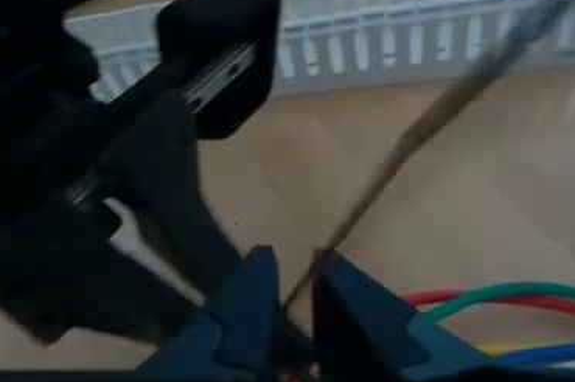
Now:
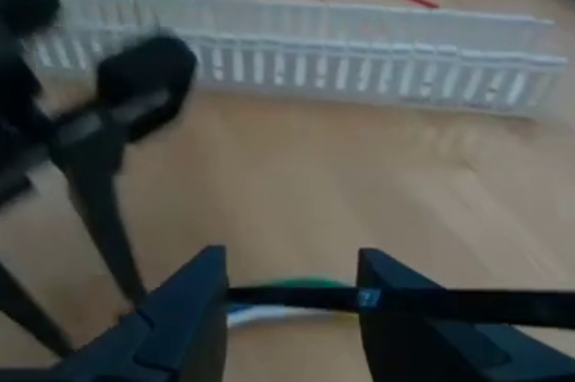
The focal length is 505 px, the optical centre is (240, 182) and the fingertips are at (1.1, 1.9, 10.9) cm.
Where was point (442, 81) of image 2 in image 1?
out of view
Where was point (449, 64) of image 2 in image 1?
out of view
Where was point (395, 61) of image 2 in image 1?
[548, 4]
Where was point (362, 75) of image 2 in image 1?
[502, 33]
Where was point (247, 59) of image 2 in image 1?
[347, 43]
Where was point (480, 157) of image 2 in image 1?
out of view
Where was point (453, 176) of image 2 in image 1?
out of view
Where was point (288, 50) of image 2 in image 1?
[397, 20]
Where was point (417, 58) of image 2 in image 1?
out of view
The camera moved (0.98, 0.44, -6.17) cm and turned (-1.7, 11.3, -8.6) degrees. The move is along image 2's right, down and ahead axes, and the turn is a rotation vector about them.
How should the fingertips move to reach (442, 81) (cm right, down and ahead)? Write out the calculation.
Same point in image 1: out of view, so can't triangulate
Depth by eye ≈ 32.9 cm
Right of the camera = (x - centre x) · depth / focal length = (442 - 240) · 32.9 / 505 = 13.2 cm
Down from the camera = (y - centre y) · depth / focal length = (81 - 182) · 32.9 / 505 = -6.6 cm
Offset = (right, down, depth) - fingertips = (13.2, -6.6, 32.9) - (1.1, 1.9, 10.9) = (12.1, -8.5, 22.0) cm
Is that point where the fingertips would close? no
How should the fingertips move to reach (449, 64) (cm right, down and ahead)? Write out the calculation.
Same point in image 1: out of view, so can't triangulate
Depth by eye ≈ 31.8 cm
Right of the camera ≈ 13.3 cm
Down from the camera ≈ -7.5 cm
Offset = (right, down, depth) - fingertips = (13.3, -7.5, 31.8) - (1.1, 1.9, 10.9) = (12.2, -9.4, 20.9) cm
Is that point where the fingertips would close? no
